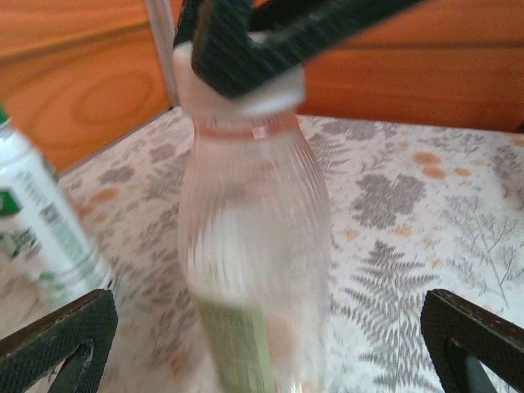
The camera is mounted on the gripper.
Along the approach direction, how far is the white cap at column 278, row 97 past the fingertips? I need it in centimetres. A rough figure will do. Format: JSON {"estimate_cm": 2}
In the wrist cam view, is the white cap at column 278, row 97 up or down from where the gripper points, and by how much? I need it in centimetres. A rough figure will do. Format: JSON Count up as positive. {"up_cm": 6}
